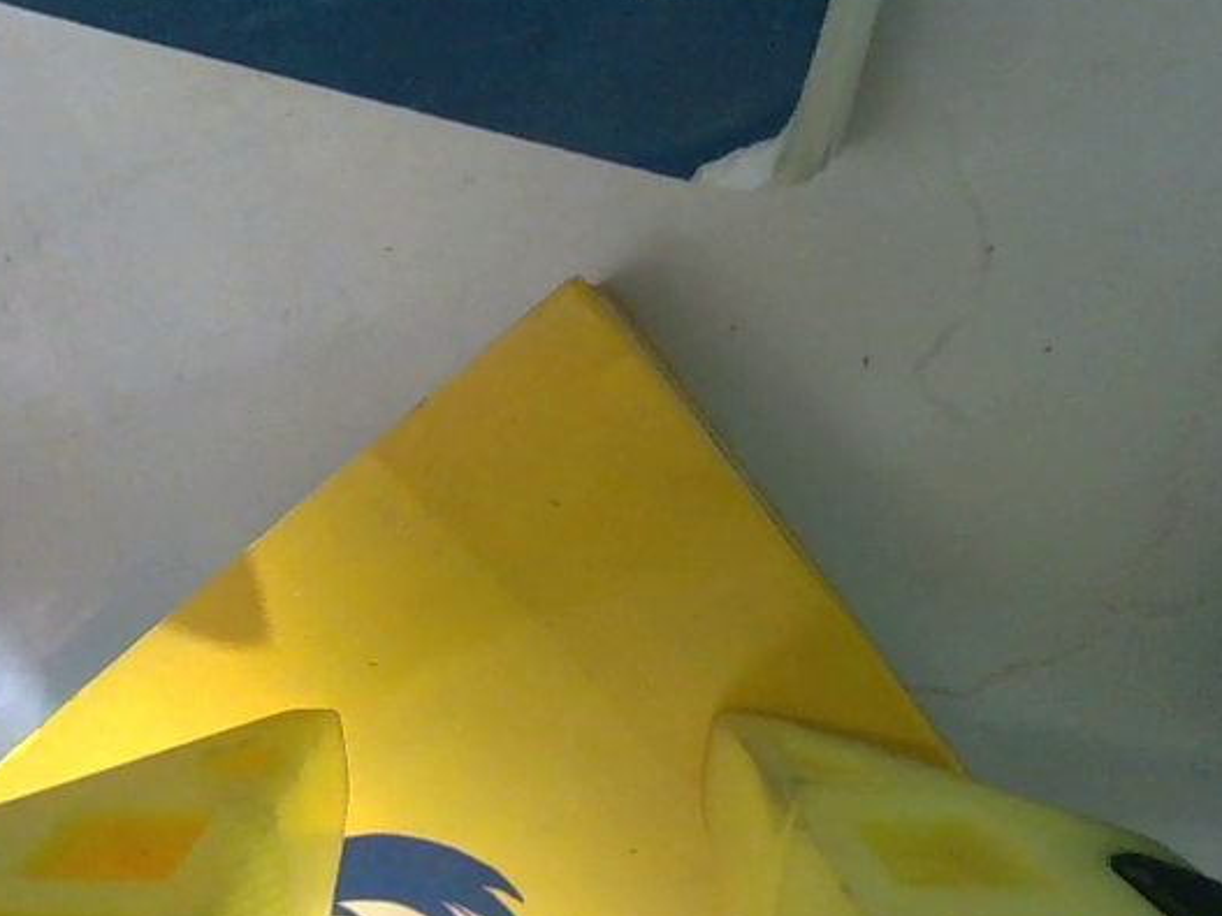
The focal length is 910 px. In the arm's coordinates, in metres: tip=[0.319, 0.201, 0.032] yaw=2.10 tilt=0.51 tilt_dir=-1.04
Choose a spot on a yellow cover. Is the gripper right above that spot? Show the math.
Yellow cover: pixel (527, 546)
Where the gripper would land: (549, 735)
Gap right in the picture ≈ -0.004 m
Gap up in the picture ≈ 0.022 m
Picture right, in the arm's axes = (cos(yaw), sin(yaw)) = (cos(2.10), sin(2.10)) = (-0.505, 0.863)
Picture up, in the arm's axes = (-sin(yaw), cos(yaw)) = (-0.863, -0.505)
Move = gap right · picture right + gap up · picture up = -0.004 · (-0.505, 0.863) + 0.022 · (-0.863, -0.505) = (-0.017, -0.015) m
Target = tip + move = (0.319, 0.201) + (-0.017, -0.015) = (0.302, 0.186) m
Distance to move = √((-0.017)² + (-0.015)²) = 0.023 m
Lined up (within 0.02 m)? 0.023 ≥ 0.02, so no
